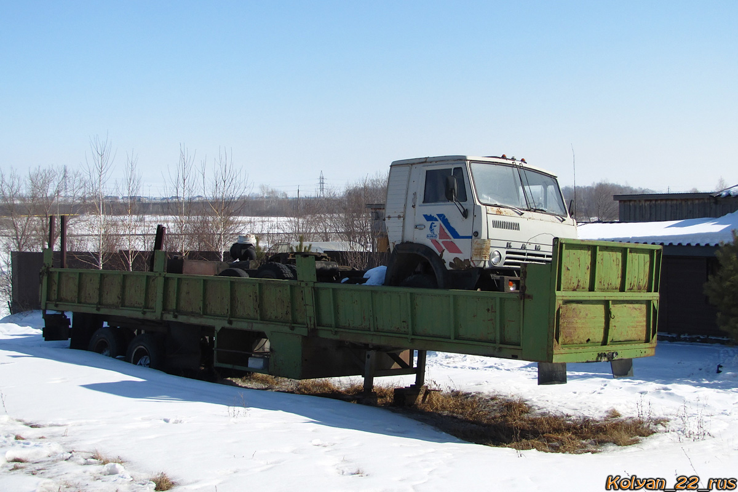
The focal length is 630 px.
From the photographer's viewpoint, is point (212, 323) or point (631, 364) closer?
point (631, 364)

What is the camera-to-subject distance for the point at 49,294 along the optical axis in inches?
518

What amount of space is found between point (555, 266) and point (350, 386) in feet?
18.3

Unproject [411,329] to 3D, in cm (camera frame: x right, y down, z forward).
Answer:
(52, 101, 766)

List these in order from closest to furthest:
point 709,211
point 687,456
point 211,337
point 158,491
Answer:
1. point 158,491
2. point 687,456
3. point 211,337
4. point 709,211

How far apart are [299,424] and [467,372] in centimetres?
582

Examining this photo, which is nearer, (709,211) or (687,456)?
(687,456)

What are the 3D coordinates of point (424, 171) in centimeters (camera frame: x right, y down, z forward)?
(72, -98, 830)

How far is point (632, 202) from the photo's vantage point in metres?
25.7

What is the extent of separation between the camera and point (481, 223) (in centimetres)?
754

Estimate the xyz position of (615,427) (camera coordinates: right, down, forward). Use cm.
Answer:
(306, 225, 782)

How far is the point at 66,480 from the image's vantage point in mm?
4723

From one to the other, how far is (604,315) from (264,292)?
4822 mm

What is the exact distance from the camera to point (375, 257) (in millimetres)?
21906

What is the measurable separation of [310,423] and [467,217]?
3031 millimetres

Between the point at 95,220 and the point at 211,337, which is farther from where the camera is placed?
the point at 95,220

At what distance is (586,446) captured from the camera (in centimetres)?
720

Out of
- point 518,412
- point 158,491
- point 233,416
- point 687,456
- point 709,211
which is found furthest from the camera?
point 709,211

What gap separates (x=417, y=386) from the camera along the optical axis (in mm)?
9344

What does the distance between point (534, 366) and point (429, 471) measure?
806 centimetres

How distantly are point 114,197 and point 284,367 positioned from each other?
20.2m

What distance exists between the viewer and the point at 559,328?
6.57 metres

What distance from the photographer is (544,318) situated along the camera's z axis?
21.5ft
